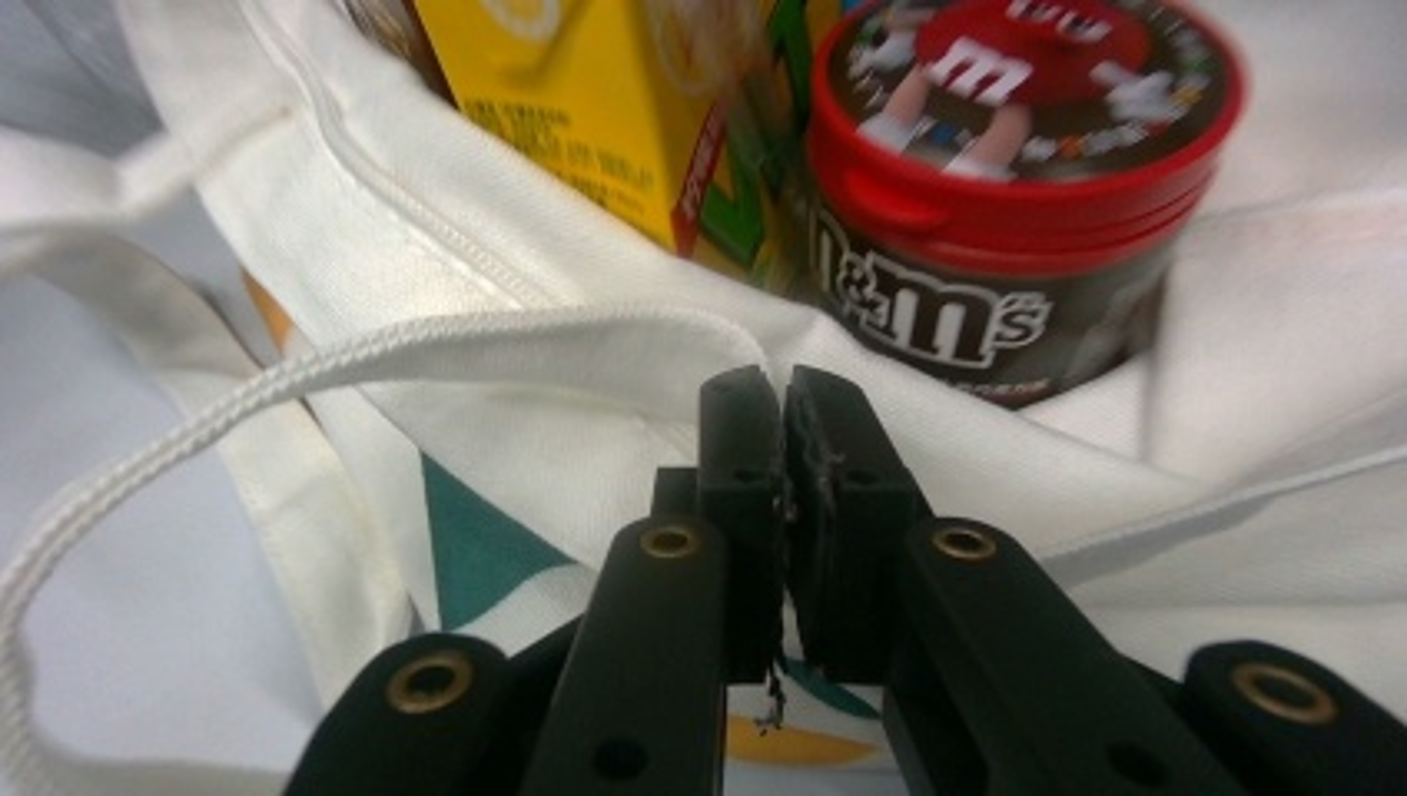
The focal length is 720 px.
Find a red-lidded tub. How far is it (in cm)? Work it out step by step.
Pixel: (1023, 121)
Edge pixels: (817, 203), (1196, 203)
Apparent size = 1196 - 817 = 379 px
Real size ≈ 5.5 cm
Distance from the camera = focal length * real size / apparent size = 720 * 5.5 / 379 = 10.4 cm
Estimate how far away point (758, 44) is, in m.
0.117
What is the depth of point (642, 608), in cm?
6.2
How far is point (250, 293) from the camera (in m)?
0.212
